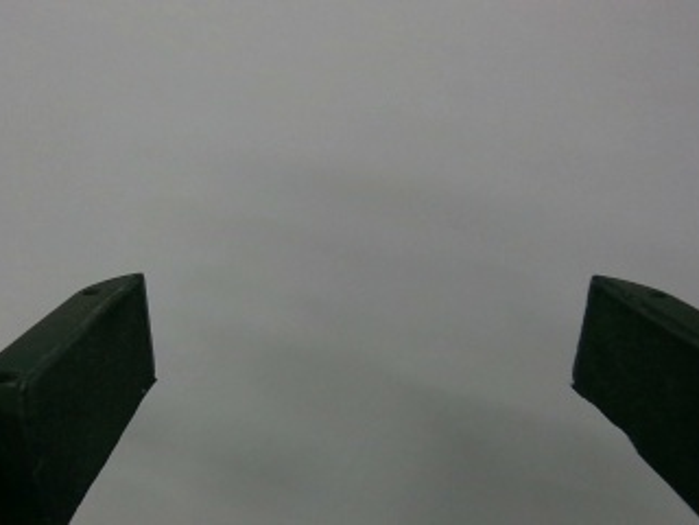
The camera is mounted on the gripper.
The Euclidean distance from the surface at (153,390) to the surface at (405,191) measures 4.2 inches.
Comparing the surface at (153,390) with the surface at (274,248), the nearer to the camera is the surface at (153,390).
From the viewpoint of this photo, the surface at (171,394) is 4.9 inches away.
The estimated depth of the surface at (542,423) from the camera is 5.2 inches.
Looking at the surface at (638,57) and the surface at (405,191), what sits nearer the lens is the surface at (405,191).
The actual distance between the surface at (171,394) and the surface at (555,316) is close to 4.5 inches.
The camera depth at the surface at (555,316) is 5.9 inches.
The 3D distance between the surface at (638,57) and the surface at (274,248) comes to 7.9 inches.
